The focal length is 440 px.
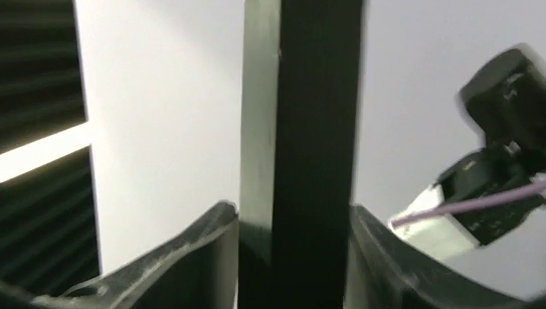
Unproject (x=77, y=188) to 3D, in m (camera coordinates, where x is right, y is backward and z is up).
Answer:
(-1.309, -3.006, -0.231)

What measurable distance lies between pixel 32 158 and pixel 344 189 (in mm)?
2900

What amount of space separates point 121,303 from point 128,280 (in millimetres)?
18

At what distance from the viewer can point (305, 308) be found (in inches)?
4.06

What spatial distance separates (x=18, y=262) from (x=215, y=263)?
116.95 inches

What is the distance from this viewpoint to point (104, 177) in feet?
3.09

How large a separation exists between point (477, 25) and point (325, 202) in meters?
0.65

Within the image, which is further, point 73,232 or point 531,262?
point 73,232

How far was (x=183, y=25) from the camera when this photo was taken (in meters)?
0.78

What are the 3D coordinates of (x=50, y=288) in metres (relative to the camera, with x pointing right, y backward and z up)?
(-1.412, -2.842, -0.853)

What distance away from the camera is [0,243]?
2507mm

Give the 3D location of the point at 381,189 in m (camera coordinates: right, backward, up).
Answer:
(0.194, -0.768, -0.063)

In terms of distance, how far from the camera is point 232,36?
2.508 feet

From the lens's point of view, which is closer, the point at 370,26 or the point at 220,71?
the point at 370,26

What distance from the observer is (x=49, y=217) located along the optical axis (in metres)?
2.81

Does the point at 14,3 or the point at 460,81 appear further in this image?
the point at 14,3

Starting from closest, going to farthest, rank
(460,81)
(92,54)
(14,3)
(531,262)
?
1. (460,81)
2. (531,262)
3. (92,54)
4. (14,3)

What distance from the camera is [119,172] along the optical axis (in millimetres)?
925

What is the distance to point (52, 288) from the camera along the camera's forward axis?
112.33 inches

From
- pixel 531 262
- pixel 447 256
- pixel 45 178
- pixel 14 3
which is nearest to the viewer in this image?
pixel 447 256

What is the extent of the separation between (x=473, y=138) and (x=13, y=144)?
8.696ft

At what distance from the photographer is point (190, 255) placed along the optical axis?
0.309 feet

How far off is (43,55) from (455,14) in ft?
9.01
